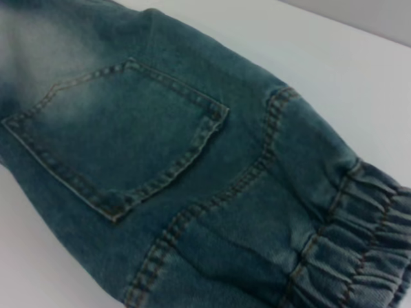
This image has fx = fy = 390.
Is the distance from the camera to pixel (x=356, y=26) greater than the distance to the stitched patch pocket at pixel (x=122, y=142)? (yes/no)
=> yes
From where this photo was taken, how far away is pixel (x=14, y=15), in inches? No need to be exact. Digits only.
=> 14
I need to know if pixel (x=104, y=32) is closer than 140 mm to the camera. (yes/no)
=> no
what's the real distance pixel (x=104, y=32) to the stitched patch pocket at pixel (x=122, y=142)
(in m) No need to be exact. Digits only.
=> 0.11
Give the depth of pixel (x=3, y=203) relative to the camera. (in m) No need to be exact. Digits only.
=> 0.28
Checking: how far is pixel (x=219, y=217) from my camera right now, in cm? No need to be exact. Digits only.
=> 24
